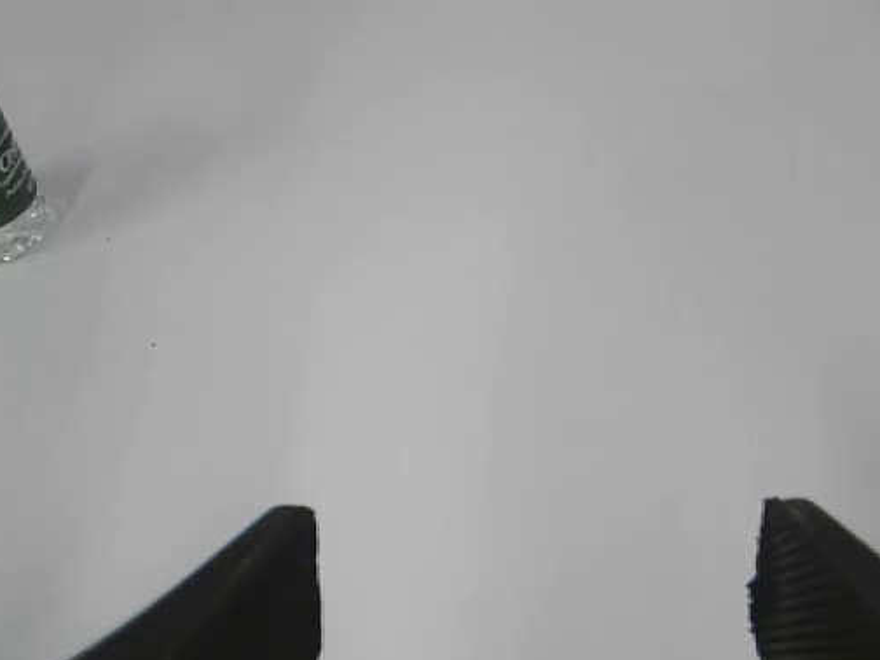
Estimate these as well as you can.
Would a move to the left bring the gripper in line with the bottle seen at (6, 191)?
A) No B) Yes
B)
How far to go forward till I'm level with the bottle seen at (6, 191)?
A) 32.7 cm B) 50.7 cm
A)
